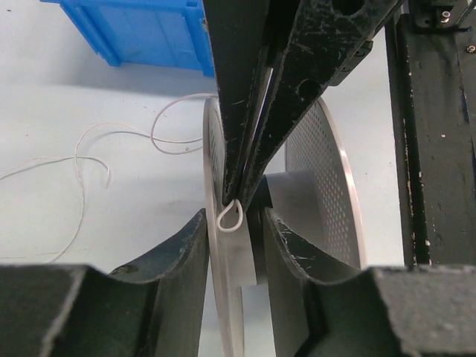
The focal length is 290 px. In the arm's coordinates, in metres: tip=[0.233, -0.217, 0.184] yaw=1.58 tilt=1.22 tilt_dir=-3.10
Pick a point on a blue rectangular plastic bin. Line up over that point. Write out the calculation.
Blue rectangular plastic bin: pixel (156, 33)
Where the gripper would land: (237, 216)
Gap right in the picture ≈ -0.104 m
Gap up in the picture ≈ 0.240 m
Picture right, in the arm's axes = (cos(yaw), sin(yaw)) = (cos(1.58), sin(1.58)) = (-0.009, 1.000)
Picture up, in the arm's axes = (-sin(yaw), cos(yaw)) = (-1.000, -0.009)
Move = gap right × picture right + gap up × picture up = -0.104 × (-0.009, 1.000) + 0.240 × (-1.000, -0.009) = (-0.239, -0.106) m
Goal = tip + move = (0.233, -0.217) + (-0.239, -0.106) = (-0.006, -0.323) m
Length of the move = √((-0.239)² + (-0.106)²) = 0.261 m
Lined up before moving (within 0.02 m)? 0.261 ≥ 0.02, so no
